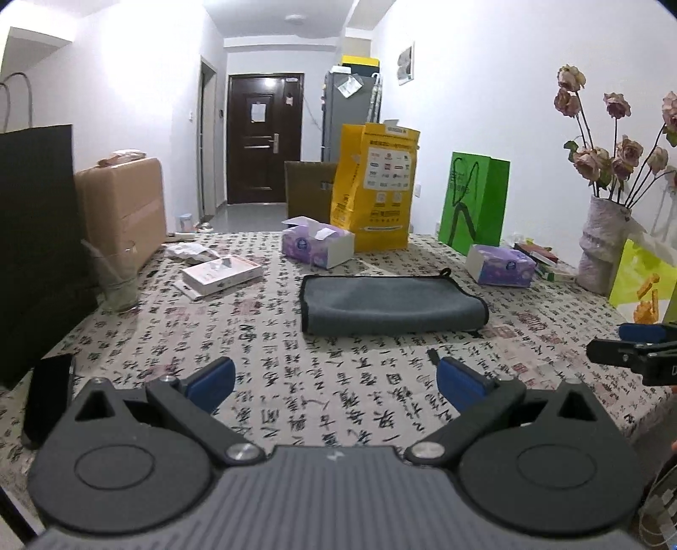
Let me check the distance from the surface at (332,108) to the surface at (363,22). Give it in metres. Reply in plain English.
Best guess: 1.30 m.
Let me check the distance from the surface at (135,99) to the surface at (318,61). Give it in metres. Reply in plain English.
Best guess: 2.92 m.
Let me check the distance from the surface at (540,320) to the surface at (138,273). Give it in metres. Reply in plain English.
Best guess: 0.80 m.
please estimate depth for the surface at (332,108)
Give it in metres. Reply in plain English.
Maybe 2.90 m.
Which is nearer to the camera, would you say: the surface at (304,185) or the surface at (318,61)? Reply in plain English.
The nearer one is the surface at (304,185).
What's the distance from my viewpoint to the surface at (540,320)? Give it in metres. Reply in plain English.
Roughly 0.49 m from the viewpoint.
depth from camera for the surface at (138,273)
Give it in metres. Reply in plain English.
About 0.58 m.
